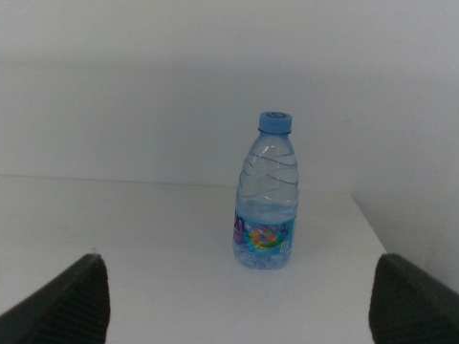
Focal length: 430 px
So how far away from us is the bottle in this picture in cm? Number only. 43.5
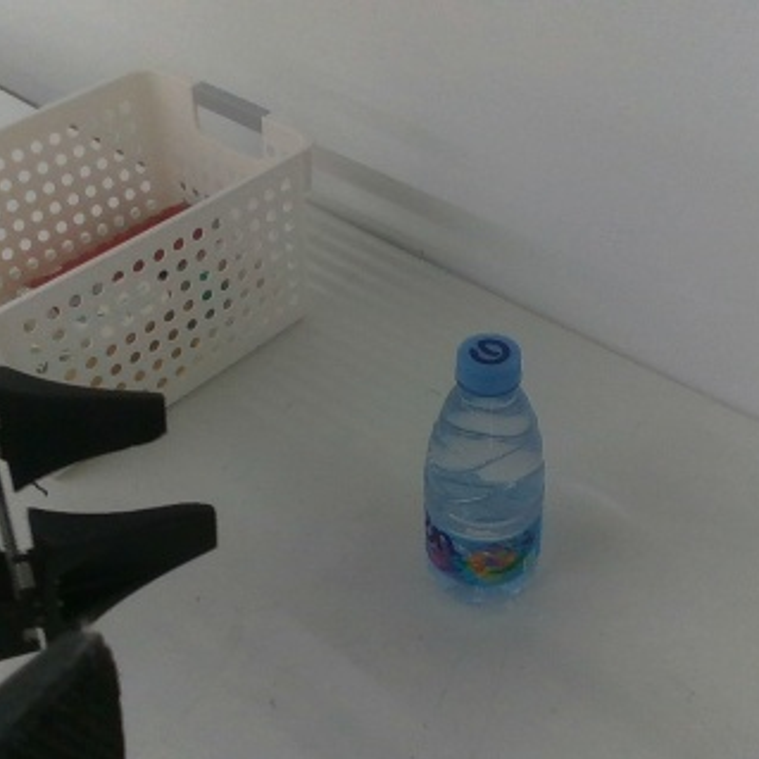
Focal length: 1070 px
So how far away from us is the bottle in this picture in cm? Number only. 52.6
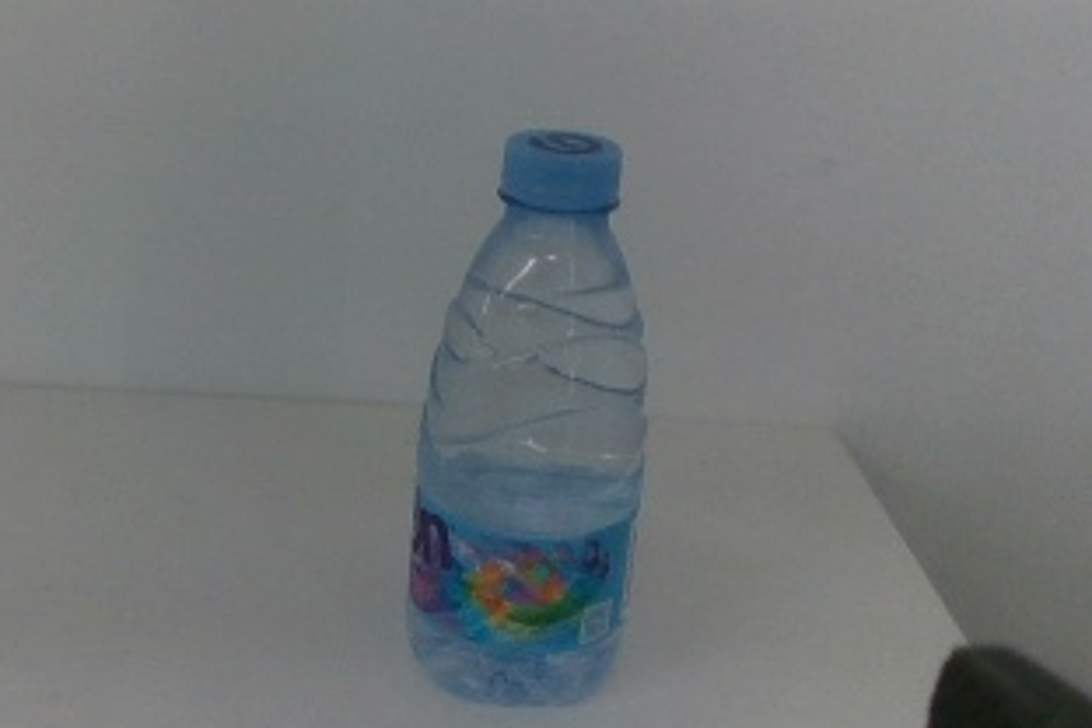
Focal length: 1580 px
So how far away from us is the bottle in this picture in cm? Number only. 43.7
